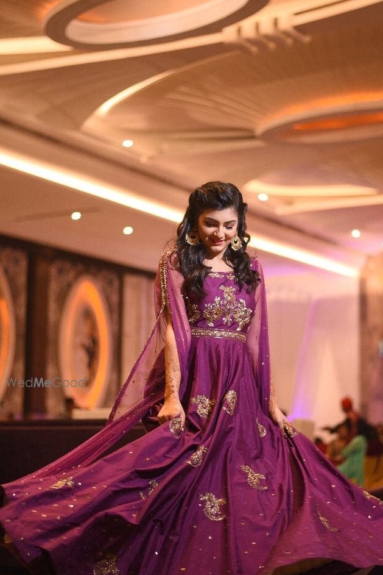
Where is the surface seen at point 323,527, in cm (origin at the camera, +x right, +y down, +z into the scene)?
(39, 71, 278)

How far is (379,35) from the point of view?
7.61 meters

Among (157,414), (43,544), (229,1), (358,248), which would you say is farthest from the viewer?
(358,248)

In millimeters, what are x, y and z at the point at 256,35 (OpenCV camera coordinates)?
(509, -1967, 7423)

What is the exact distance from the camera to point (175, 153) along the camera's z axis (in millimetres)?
10811

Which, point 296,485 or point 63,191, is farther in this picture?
point 63,191

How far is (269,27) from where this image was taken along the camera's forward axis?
728 centimetres

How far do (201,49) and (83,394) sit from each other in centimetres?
721

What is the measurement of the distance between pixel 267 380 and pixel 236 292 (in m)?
0.33

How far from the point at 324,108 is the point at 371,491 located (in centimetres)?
459

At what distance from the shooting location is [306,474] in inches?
120

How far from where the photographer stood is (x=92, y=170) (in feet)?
35.5

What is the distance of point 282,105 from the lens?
30.3 ft

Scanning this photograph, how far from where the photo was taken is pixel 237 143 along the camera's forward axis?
1046cm

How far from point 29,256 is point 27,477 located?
10.3 meters

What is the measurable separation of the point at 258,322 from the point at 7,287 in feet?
31.3

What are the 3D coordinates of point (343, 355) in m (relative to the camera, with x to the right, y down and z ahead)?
(2.79, 1.24, 17.25)

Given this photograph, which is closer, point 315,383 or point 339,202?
point 339,202

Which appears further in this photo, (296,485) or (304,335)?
(304,335)

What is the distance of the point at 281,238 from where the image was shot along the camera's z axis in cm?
1456

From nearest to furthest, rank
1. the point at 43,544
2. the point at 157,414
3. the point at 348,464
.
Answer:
the point at 43,544
the point at 157,414
the point at 348,464

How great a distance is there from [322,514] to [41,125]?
7.58 m

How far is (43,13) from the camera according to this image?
281 inches
